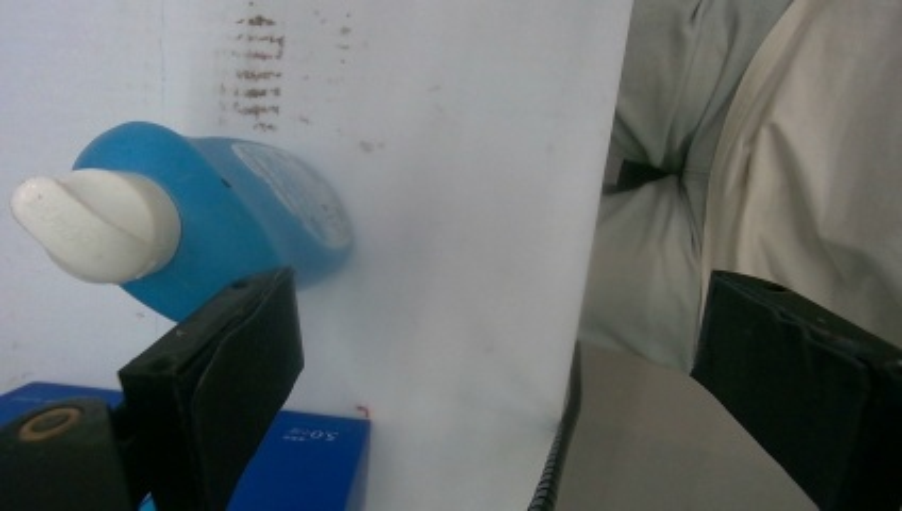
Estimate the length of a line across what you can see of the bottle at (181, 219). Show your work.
Actual size: about 6.2 cm
Endpoints: (165, 314), (196, 140)
Size in the image = sqrt((196 - 165)^2 + (314 - 140)^2) = 177 px
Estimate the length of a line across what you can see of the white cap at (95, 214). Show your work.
Actual size: about 3.1 cm
Endpoints: (95, 171), (95, 282)
Size in the image = 282 - 171 = 111 px
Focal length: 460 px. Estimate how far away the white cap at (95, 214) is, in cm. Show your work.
Depth = focal length * actual size / size in the image = 460 * 3.1 / 111 = 12.8 cm
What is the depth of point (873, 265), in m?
0.34
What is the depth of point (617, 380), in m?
0.93
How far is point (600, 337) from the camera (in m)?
0.48
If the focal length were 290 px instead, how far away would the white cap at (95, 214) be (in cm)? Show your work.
Depth = focal length * actual size / size in the image = 290 * 3.1 / 111 = 8.1 cm
